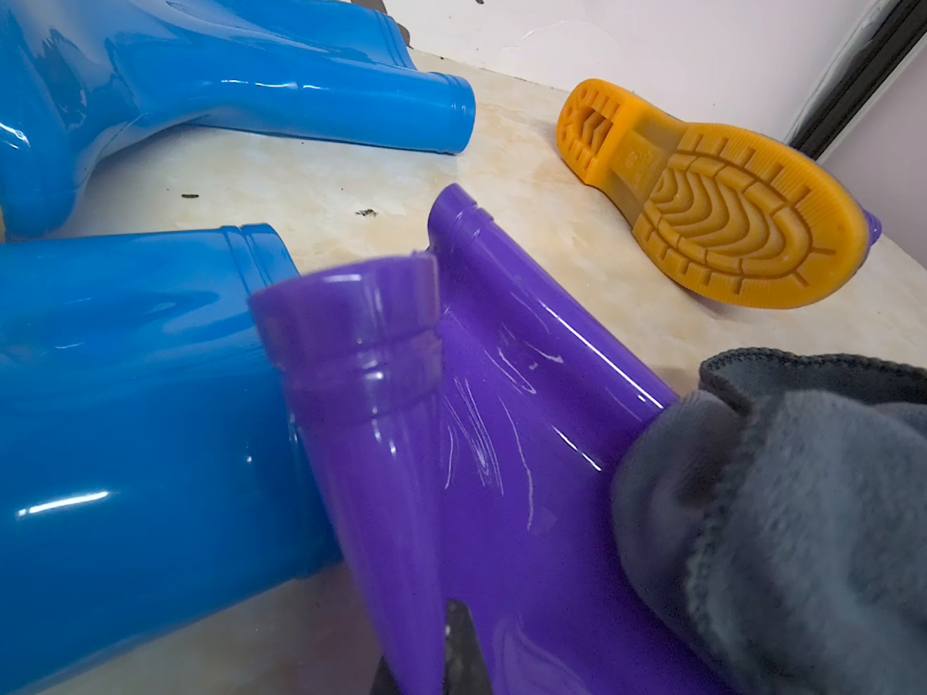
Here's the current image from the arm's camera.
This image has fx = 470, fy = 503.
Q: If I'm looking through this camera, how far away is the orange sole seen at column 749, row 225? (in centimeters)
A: 26.6
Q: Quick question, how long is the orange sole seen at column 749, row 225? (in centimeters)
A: 21.3
